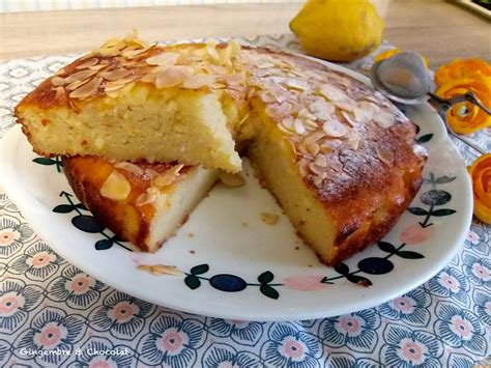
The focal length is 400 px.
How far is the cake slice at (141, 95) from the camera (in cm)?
22.8
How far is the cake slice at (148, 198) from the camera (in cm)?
21.3
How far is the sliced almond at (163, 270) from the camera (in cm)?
19.2
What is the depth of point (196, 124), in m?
0.232
